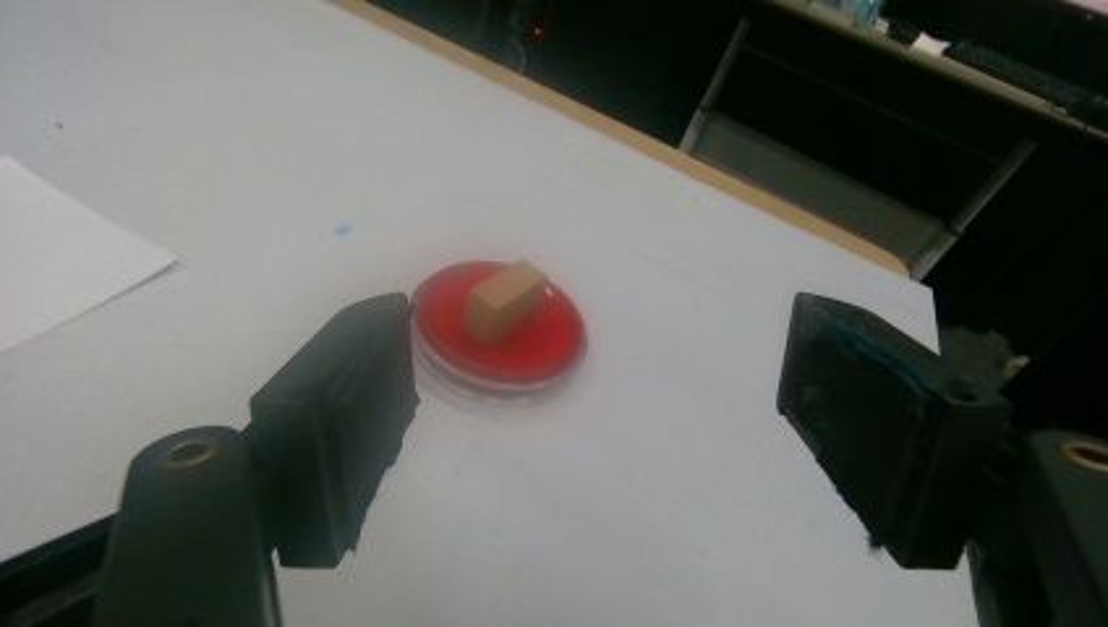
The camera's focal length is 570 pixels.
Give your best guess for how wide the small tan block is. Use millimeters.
23 mm
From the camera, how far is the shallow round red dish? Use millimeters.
236 mm
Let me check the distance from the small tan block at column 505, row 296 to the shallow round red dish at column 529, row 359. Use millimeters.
29 mm
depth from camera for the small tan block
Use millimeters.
226 mm
